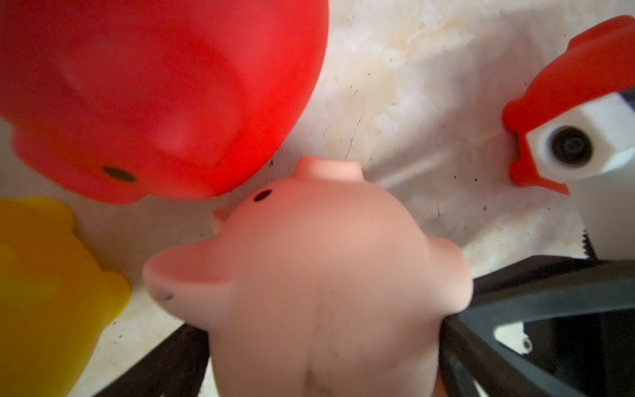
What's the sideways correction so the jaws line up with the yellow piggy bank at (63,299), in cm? left: 9.3 centimeters
